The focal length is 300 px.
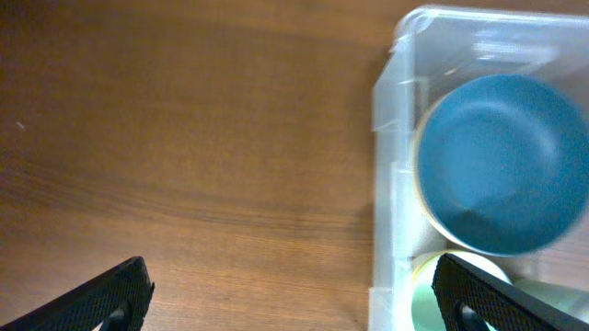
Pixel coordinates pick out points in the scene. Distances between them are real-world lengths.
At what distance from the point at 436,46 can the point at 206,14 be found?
0.975 ft

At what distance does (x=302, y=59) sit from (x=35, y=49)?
0.353m

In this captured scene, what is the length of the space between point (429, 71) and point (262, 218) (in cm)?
28.8

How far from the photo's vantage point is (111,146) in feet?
1.263

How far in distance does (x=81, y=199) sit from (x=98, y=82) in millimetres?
155

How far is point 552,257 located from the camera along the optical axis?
0.401 meters

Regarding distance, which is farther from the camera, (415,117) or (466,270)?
(415,117)

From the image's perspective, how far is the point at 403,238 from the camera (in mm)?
257

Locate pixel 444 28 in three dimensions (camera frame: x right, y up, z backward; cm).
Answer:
(14.6, 13.5, -28.9)

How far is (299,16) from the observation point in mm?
411

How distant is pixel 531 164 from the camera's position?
0.376 metres

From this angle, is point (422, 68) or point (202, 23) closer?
point (422, 68)

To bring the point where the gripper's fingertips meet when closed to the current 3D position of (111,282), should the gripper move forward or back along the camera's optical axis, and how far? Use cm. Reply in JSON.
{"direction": "back", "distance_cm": 1.9}

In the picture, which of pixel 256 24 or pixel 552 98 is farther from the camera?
pixel 256 24

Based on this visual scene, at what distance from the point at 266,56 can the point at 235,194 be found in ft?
0.624

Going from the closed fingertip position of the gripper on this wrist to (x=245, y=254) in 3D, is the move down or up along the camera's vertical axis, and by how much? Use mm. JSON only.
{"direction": "down", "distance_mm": 79}

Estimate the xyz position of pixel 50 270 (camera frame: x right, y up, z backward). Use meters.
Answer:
(-0.306, -0.130, -0.369)

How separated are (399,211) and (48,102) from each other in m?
0.449

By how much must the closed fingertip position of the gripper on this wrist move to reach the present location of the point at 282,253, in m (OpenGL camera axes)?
(-0.016, -0.078, -0.289)

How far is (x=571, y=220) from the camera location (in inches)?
12.94

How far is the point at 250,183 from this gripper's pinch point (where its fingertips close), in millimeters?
300

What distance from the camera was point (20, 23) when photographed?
15.43 inches

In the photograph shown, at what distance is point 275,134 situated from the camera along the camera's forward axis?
1.301 ft

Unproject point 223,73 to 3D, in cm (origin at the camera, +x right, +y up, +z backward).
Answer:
(-9.7, 12.5, -40.0)

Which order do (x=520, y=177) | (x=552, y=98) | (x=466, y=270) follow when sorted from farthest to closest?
(x=520, y=177) → (x=552, y=98) → (x=466, y=270)

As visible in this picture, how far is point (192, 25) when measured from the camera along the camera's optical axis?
0.403 metres

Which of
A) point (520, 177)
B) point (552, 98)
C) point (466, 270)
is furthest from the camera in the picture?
point (520, 177)
